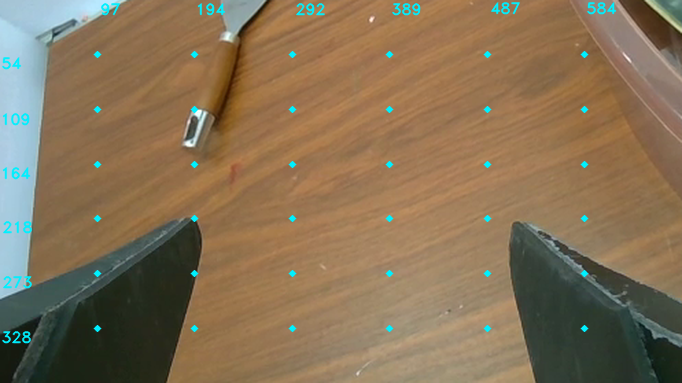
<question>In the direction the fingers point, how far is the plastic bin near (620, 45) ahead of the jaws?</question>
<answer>The plastic bin near (620, 45): 8.0cm.</answer>
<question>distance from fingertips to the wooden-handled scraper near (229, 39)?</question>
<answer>Around 40.1cm, I'd say.</answer>
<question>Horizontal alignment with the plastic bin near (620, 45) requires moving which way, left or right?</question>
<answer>My answer: right.</answer>
